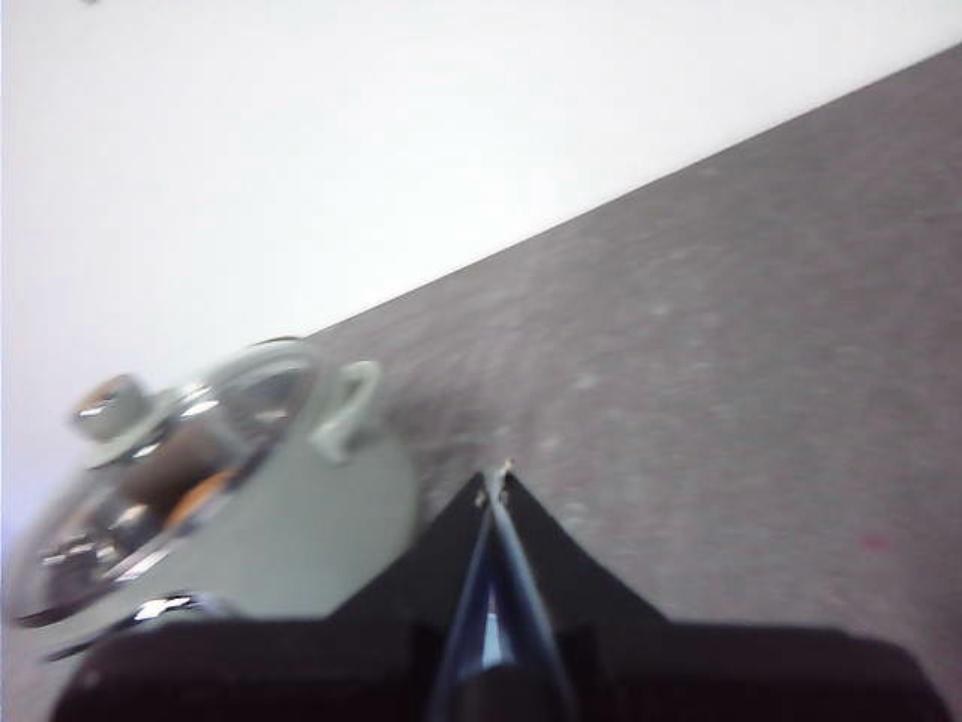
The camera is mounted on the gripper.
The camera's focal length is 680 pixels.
Depth-wise, along the approach, the lid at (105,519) lies in front of the fingers by 28.8 cm.
Relative to the end effector, the lid falls on the left.
